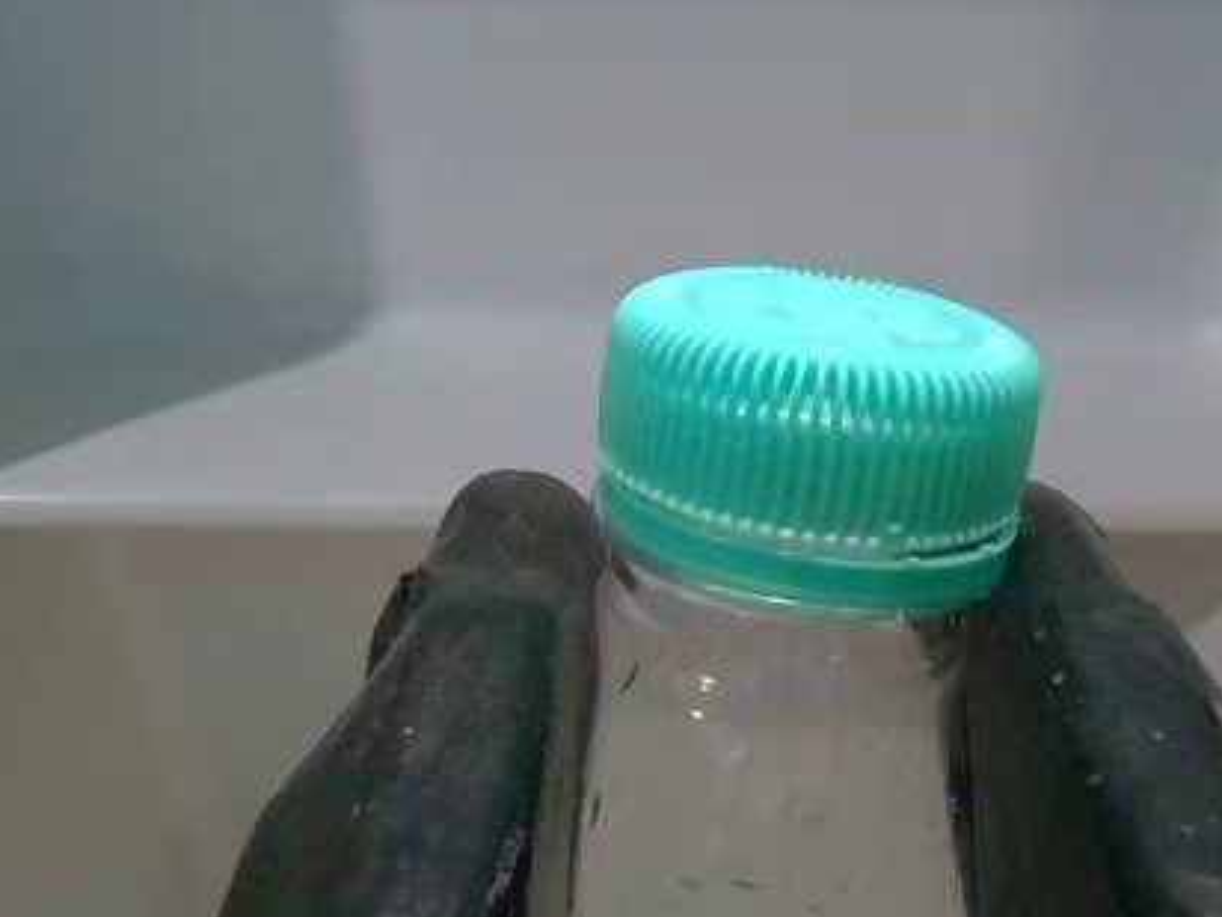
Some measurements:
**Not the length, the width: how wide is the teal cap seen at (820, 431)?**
2.9 cm

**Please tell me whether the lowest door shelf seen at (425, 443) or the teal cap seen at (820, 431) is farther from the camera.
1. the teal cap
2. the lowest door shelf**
2

